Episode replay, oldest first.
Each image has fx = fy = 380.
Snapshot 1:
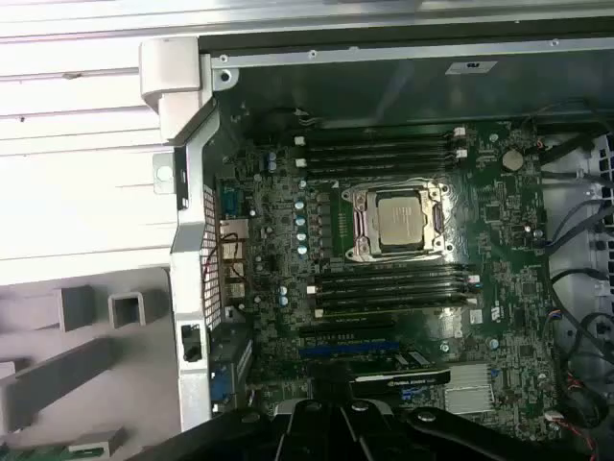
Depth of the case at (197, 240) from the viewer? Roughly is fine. 0.21 meters
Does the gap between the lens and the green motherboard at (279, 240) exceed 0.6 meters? Nope
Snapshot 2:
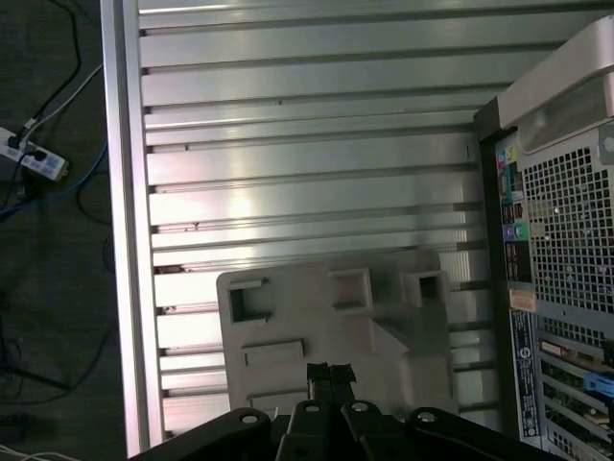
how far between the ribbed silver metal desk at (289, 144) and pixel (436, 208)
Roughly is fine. 0.16 meters
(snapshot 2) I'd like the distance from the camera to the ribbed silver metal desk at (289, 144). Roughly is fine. 0.38 meters
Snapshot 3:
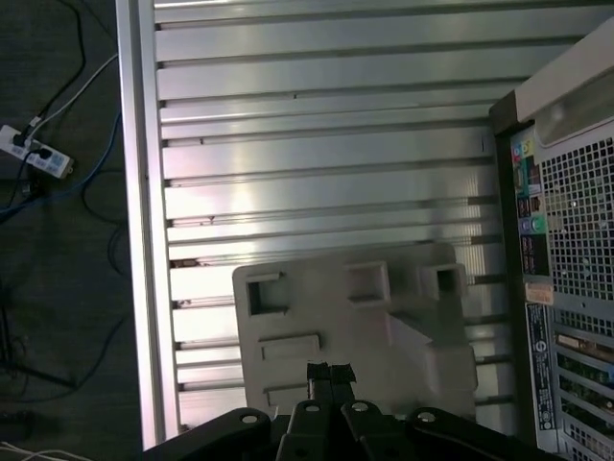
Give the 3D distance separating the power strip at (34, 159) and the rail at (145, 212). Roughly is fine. 1.07 meters
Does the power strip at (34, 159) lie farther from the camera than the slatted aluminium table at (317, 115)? Yep
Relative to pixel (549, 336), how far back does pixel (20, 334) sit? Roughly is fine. 0.82 meters
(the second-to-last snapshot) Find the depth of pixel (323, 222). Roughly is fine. 0.38 meters
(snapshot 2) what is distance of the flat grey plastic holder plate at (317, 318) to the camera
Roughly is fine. 0.36 meters
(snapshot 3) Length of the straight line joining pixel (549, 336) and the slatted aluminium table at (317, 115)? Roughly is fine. 0.31 meters
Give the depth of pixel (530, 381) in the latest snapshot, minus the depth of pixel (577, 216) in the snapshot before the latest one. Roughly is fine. 0.09 meters
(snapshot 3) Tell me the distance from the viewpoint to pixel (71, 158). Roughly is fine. 1.19 meters
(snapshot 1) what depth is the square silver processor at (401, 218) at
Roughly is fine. 0.35 meters
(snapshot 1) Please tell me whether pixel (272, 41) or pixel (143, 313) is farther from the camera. Pixel (143, 313)
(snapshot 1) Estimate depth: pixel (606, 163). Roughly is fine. 0.37 meters
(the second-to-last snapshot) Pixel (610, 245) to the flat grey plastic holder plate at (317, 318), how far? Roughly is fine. 0.23 meters
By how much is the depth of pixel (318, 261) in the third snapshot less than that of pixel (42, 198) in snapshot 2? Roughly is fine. 0.83 meters
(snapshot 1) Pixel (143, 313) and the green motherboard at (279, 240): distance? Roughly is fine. 0.13 meters
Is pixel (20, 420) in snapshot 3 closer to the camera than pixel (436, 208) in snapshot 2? Nope
